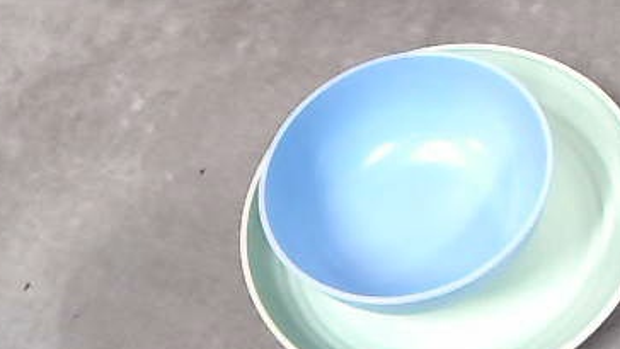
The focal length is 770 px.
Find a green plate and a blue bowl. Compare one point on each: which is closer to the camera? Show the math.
Green plate: pixel (501, 329), depth ~ 35.8 cm
Blue bowl: pixel (409, 171), depth ~ 41.6 cm
Compare the depths: 35.8 < 41.6
Closer to the camera: green plate
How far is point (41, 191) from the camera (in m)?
0.487
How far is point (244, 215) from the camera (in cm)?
40.3
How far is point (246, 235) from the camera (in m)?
0.397
